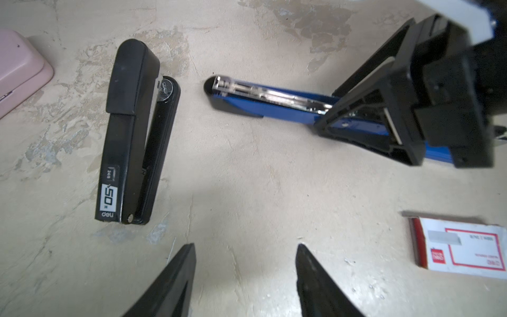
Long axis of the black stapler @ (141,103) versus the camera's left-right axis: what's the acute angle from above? 84 degrees
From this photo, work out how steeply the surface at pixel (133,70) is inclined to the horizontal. 10 degrees
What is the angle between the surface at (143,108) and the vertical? 1 degree
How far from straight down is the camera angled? 16 degrees
